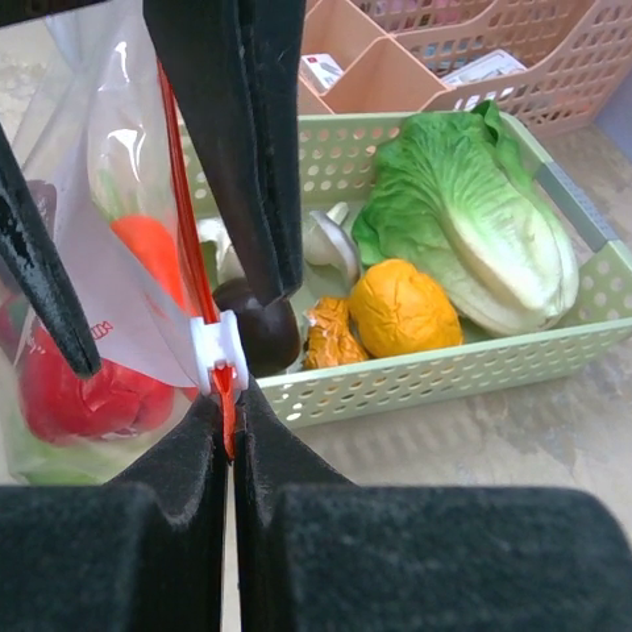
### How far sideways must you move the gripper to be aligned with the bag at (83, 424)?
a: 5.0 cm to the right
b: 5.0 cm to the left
b

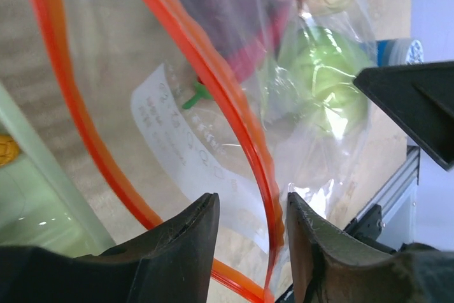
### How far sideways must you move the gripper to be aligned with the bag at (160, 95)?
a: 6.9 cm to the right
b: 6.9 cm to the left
b

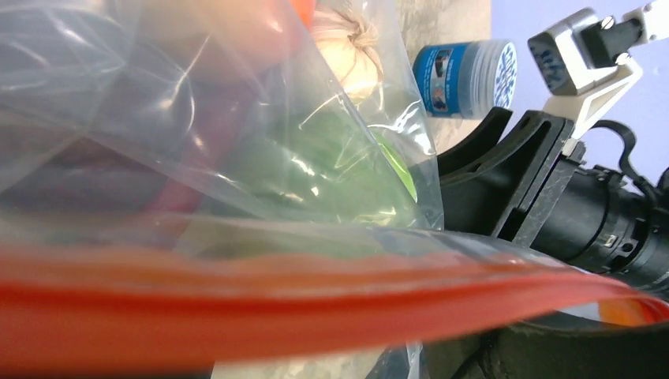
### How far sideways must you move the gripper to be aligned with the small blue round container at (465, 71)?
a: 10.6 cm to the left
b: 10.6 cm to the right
b

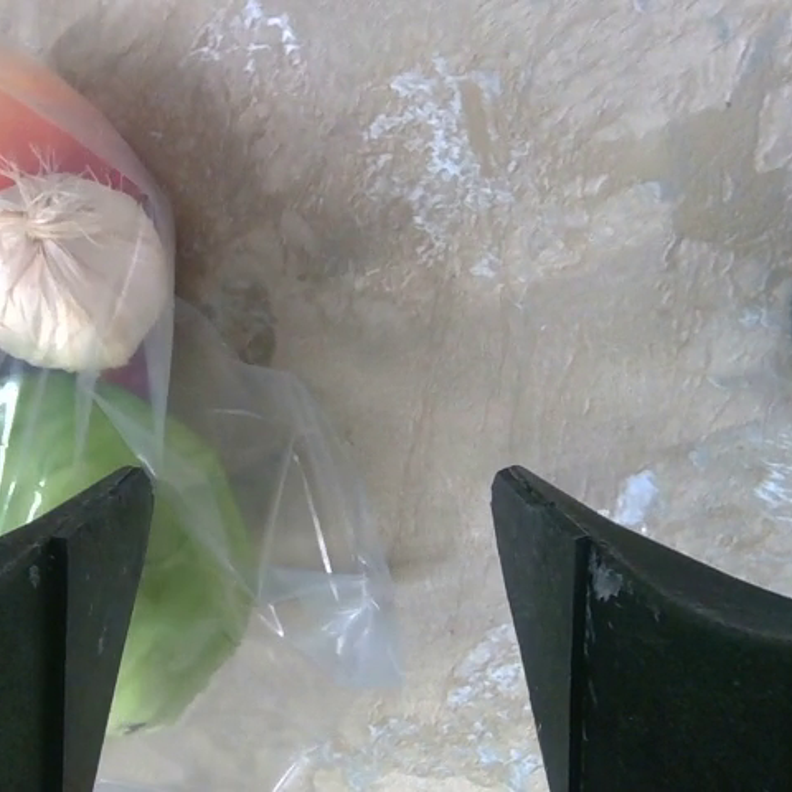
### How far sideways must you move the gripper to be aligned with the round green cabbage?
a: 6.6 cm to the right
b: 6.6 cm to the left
b

